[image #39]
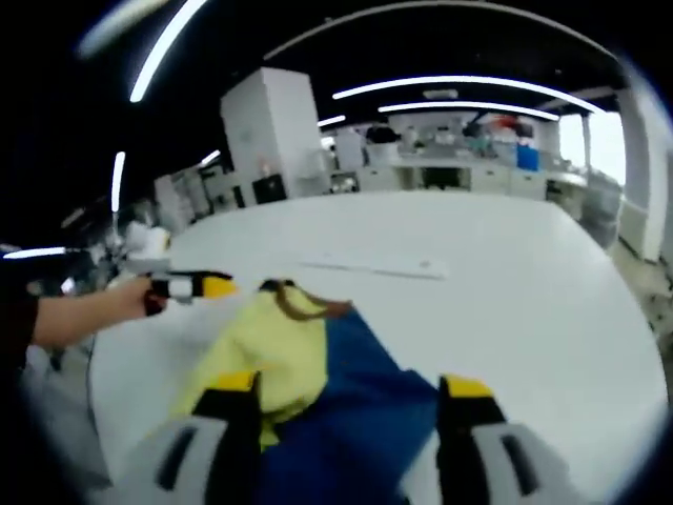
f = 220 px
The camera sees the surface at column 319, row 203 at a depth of 3.1 ft.
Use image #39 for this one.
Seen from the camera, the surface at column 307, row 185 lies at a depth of 9.3 ft.
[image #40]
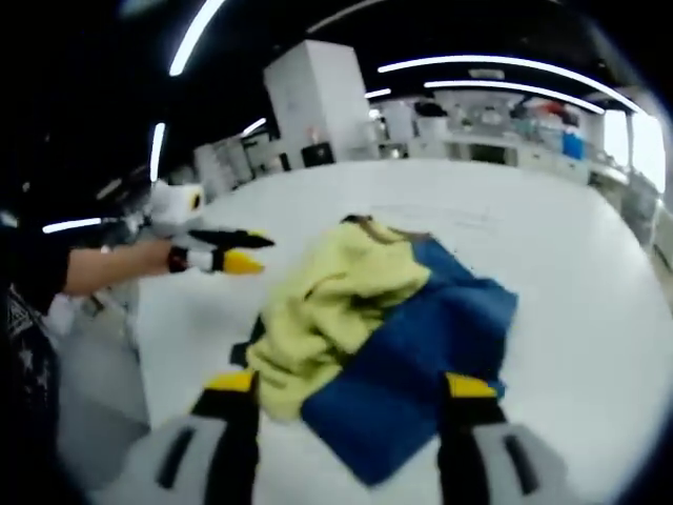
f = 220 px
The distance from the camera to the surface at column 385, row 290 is 0.6 ft.
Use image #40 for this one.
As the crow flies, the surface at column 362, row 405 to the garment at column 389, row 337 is 0.2 ft.
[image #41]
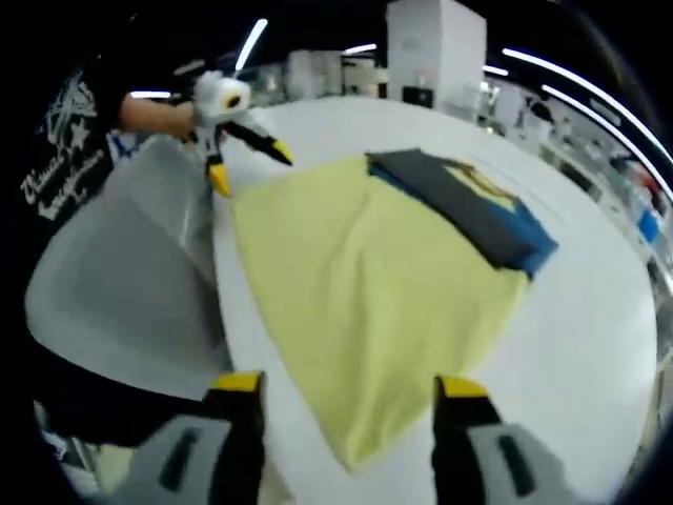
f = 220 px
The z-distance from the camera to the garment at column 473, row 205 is 0.9 ft.
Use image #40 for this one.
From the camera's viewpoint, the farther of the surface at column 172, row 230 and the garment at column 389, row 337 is the surface at column 172, row 230.
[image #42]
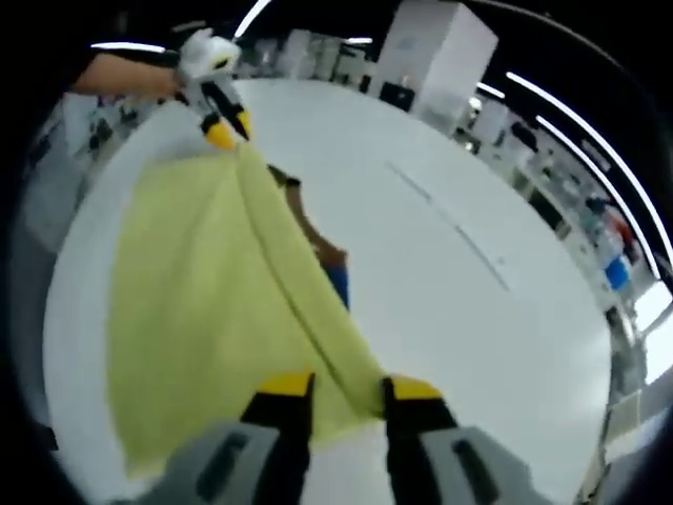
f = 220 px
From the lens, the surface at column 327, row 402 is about 0.3 ft away.
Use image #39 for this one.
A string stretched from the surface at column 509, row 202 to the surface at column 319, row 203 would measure 2.6 ft.
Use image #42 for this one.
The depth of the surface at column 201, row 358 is 0.4 ft.
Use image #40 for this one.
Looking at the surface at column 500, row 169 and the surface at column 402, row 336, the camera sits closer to the surface at column 402, row 336.
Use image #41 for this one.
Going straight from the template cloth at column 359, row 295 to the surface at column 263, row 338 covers 0.3 ft.
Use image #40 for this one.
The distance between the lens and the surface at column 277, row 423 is 0.5 ft.
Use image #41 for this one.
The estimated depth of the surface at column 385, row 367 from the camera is 0.5 ft.
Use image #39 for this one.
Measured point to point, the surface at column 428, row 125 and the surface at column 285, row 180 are 16.0 ft apart.
